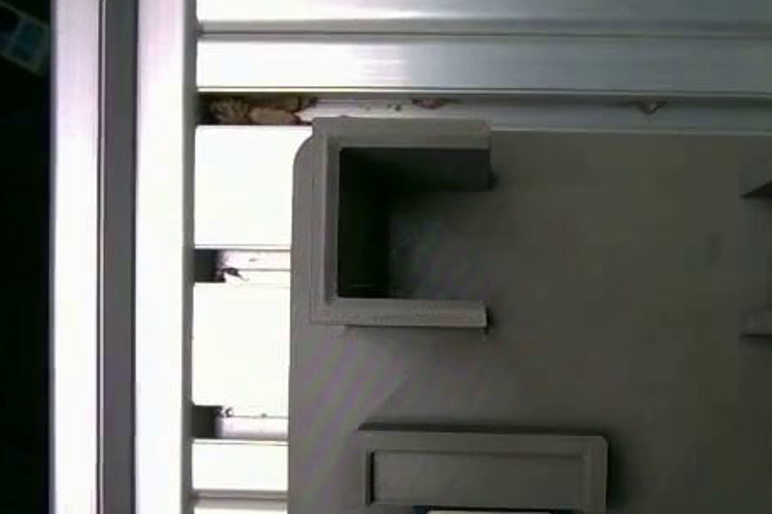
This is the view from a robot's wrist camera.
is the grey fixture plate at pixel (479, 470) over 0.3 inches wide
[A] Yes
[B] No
[A]
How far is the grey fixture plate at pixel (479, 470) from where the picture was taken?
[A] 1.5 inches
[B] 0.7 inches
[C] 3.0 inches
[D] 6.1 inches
[D]
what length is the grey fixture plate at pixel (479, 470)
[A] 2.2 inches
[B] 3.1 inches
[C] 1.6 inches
[A]
